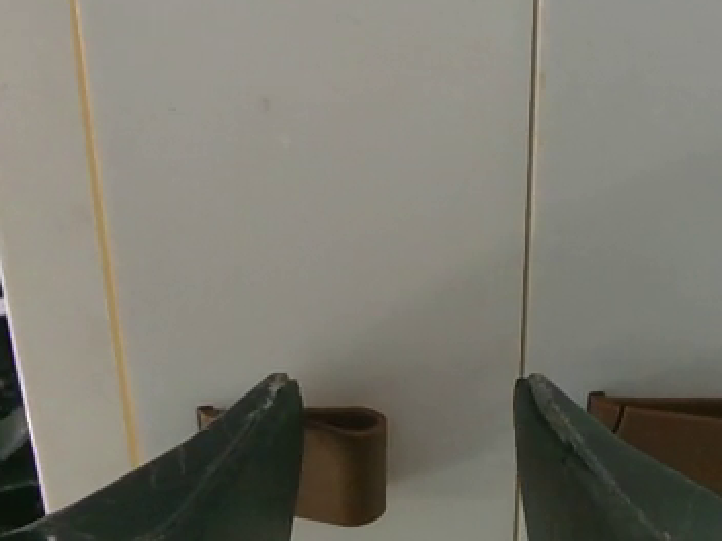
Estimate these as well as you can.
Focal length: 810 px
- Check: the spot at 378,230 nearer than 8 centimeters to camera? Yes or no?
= no
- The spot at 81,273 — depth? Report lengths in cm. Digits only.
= 15.1
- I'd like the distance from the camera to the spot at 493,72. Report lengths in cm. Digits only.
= 13.6
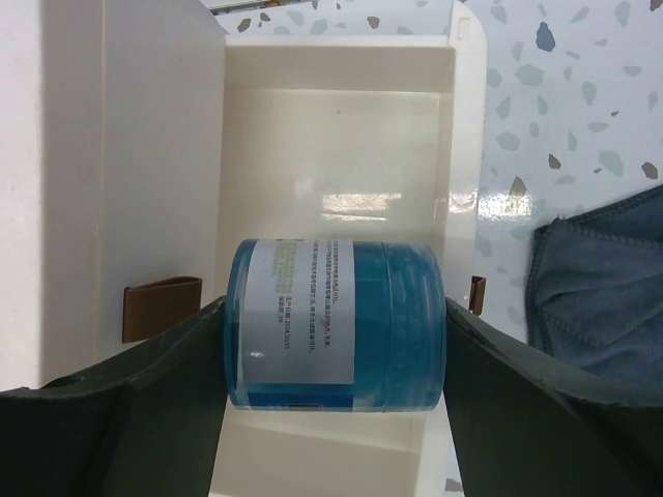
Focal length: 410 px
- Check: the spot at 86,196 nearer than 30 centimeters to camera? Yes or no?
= yes
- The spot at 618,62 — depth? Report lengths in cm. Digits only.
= 29.1
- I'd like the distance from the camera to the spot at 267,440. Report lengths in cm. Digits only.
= 26.7
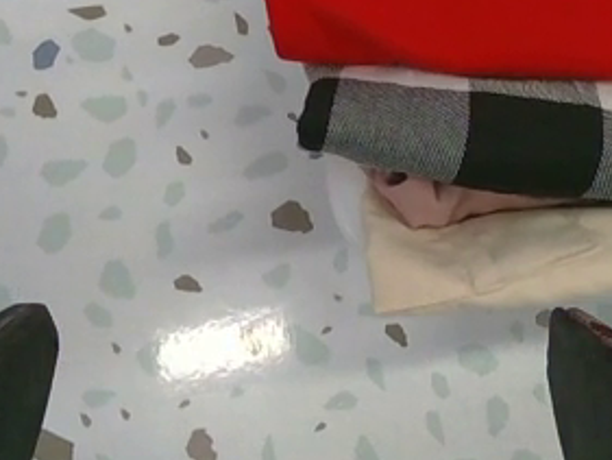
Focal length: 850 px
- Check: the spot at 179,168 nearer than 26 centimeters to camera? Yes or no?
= no
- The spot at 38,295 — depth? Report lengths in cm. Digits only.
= 39.4
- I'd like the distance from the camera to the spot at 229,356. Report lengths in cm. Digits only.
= 38.4
